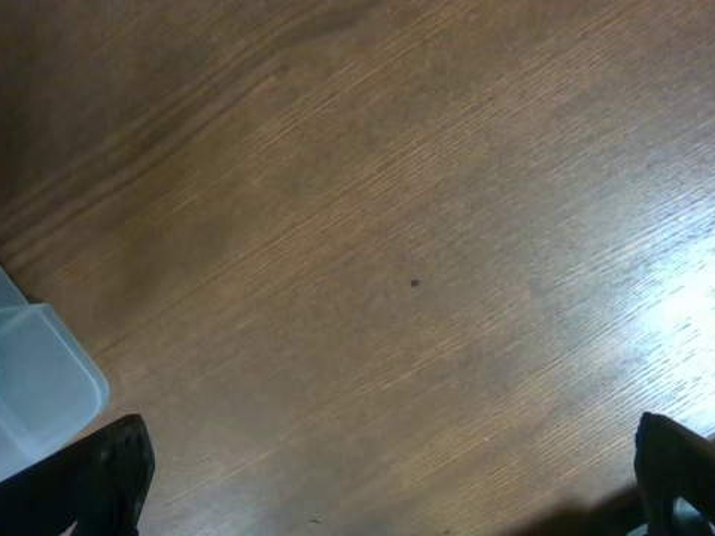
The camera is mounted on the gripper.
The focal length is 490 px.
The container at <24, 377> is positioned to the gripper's left.
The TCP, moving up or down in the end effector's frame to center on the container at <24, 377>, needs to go 0.11 m down.
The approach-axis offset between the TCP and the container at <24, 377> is 0.17 m.
